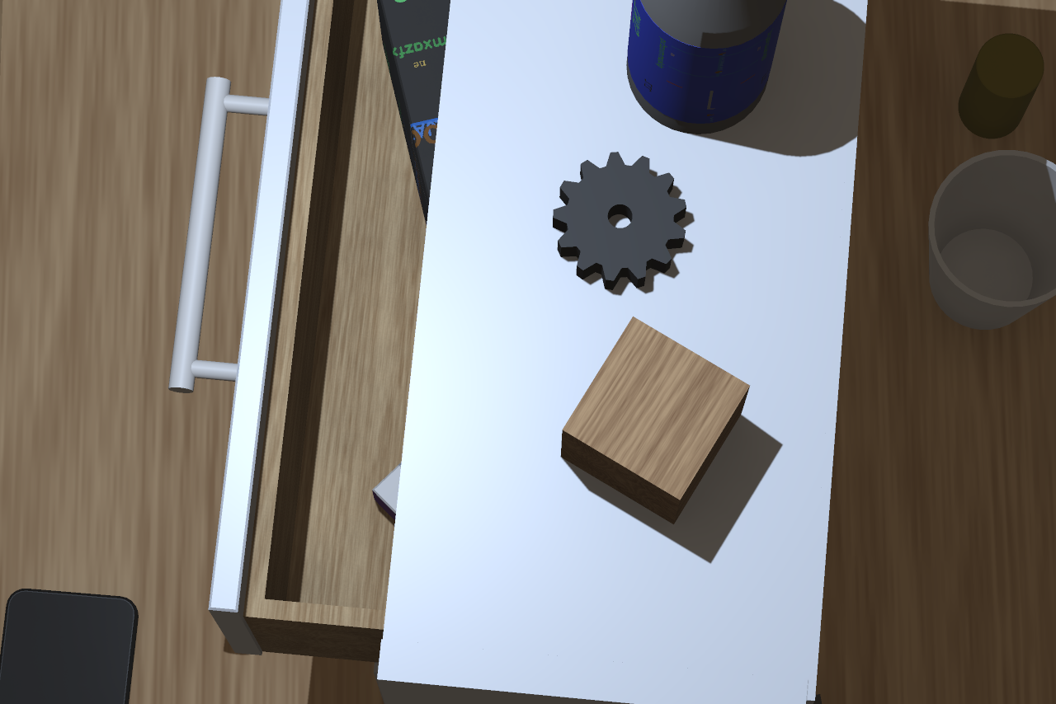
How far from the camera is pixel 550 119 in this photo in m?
1.34

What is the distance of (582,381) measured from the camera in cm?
131.7

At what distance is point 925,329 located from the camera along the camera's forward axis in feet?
5.88

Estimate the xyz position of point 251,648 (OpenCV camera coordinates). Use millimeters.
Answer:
(-121, 130, 1417)

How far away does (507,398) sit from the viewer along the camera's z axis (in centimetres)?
131.6

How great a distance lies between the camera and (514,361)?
131.9cm

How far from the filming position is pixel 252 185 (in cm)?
181.0

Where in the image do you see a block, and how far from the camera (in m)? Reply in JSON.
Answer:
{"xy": [652, 420], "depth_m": 1.259}

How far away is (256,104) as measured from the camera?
4.676ft

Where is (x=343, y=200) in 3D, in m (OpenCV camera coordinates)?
(-0.084, -0.069, 1.484)

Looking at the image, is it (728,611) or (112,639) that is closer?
(728,611)

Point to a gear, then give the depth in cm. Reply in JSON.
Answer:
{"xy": [627, 200], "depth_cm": 131.9}

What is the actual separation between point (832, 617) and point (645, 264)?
49.0cm

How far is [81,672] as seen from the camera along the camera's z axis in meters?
1.74

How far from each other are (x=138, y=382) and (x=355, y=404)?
35.0cm

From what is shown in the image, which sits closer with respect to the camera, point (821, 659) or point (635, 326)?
point (635, 326)

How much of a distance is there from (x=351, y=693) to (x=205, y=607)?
0.09 metres

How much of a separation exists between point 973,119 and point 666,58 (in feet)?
1.87

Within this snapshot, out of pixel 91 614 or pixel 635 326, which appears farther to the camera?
pixel 91 614
